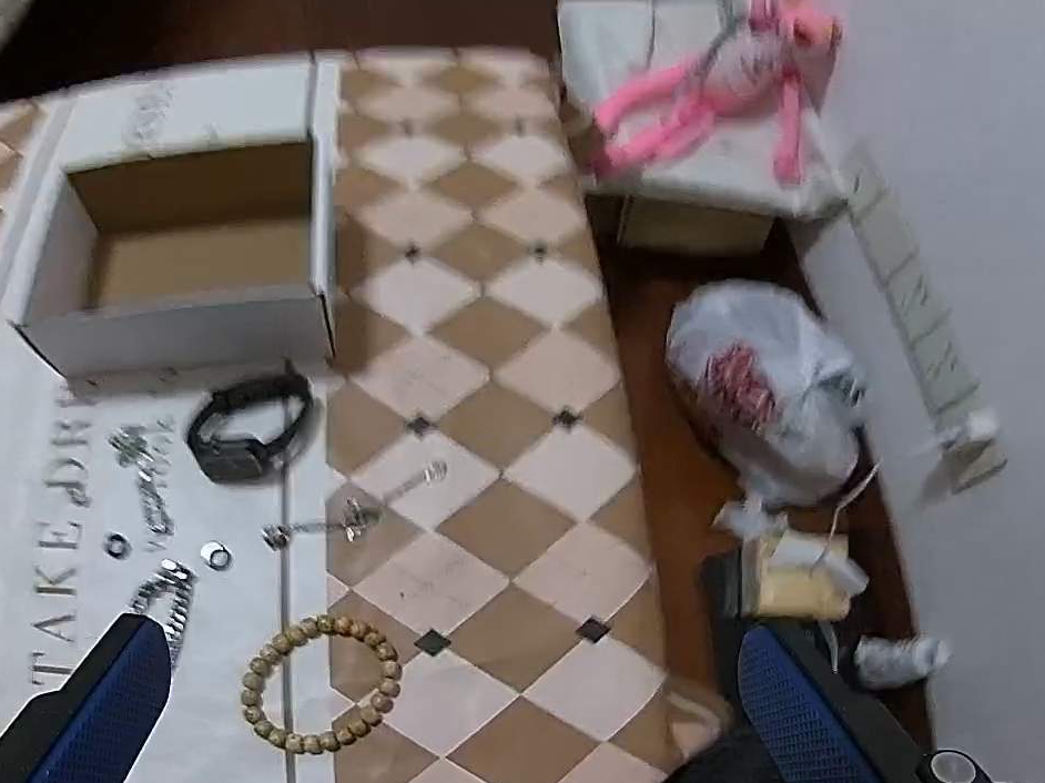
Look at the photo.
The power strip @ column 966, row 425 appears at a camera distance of 22 in.
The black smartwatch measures 3 in across.
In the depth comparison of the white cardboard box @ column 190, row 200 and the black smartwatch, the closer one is the black smartwatch.
